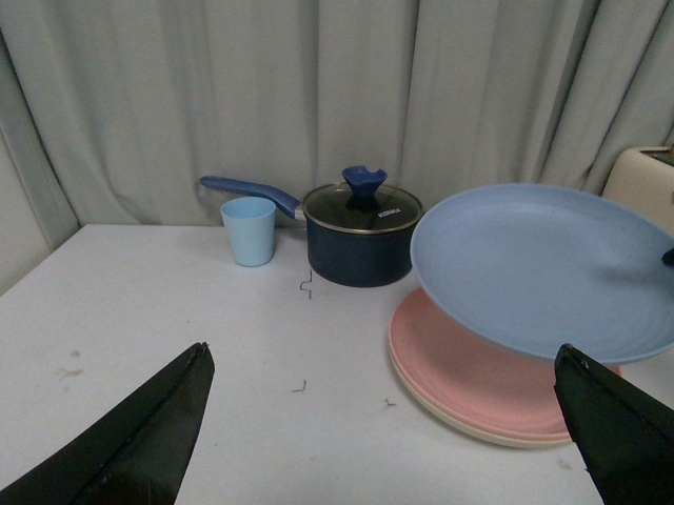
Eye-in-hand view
Quick one: fingertip distance to the pink plate near 492,394 in centimeters?

Roughly 35.0 centimeters.

how far ahead along the gripper direction is the blue plate near 539,267
In centimeters, please.

26.6 centimeters ahead.

Lateral shift needed to align the end effector with the blue plate near 539,267 in centimeters?

My estimate is 18.6 centimeters to the right.

